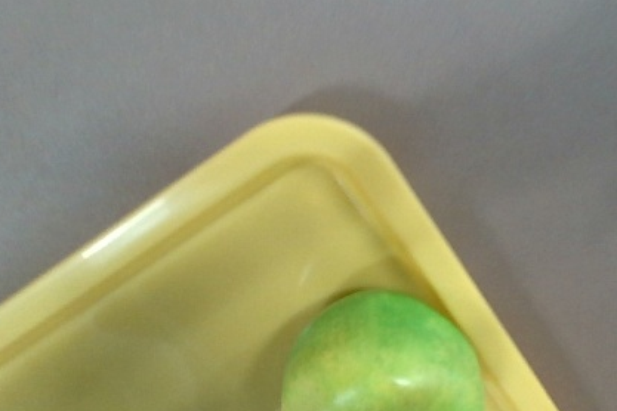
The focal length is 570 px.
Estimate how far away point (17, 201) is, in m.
0.24
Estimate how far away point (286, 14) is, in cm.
22.0
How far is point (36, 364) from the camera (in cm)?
25.6
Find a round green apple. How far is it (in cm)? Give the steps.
Position in the image: (383, 389)
Endpoints: (282, 391), (483, 407)
Apparent size = sqrt((483 - 282)^2 + (407 - 391)^2) = 202 px
Actual size: about 7.5 cm
Distance = focal length * actual size / apparent size = 570 * 7.5 / 202 = 21.2 cm
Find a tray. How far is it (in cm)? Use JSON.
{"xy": [166, 324], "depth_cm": 25.6}
